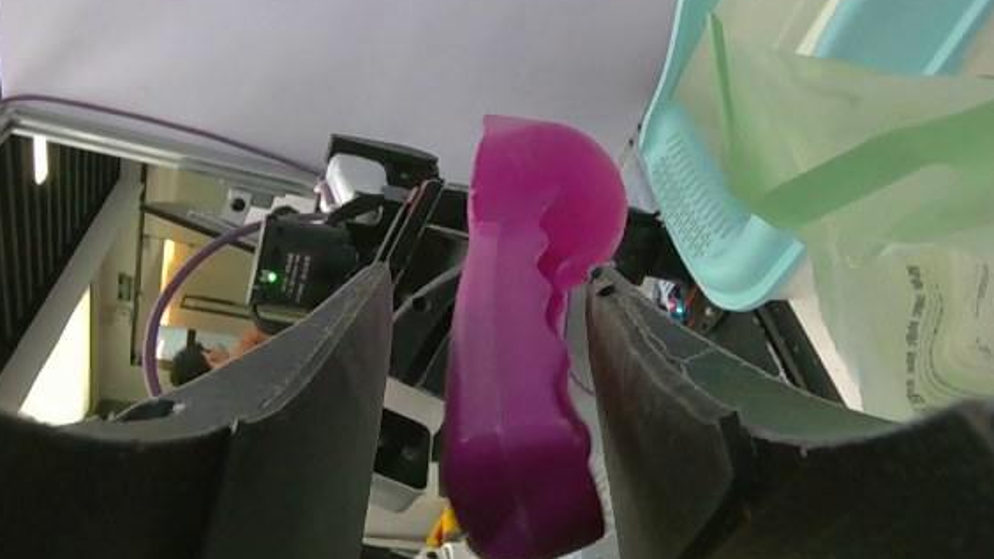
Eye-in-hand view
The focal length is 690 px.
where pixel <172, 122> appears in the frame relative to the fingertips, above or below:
above
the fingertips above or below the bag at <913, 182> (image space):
below
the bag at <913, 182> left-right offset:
6.1 inches to the right
